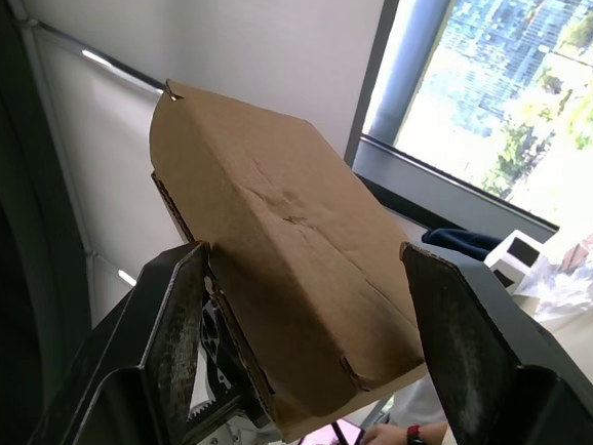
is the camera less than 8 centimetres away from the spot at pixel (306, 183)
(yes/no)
no
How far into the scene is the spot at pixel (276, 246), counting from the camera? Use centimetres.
9.6 centimetres
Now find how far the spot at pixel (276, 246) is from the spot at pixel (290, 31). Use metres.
0.728 metres
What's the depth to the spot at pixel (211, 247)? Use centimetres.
11.1 centimetres
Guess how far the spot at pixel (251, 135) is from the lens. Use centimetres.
12.8 centimetres
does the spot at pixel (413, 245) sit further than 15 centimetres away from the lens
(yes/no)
no
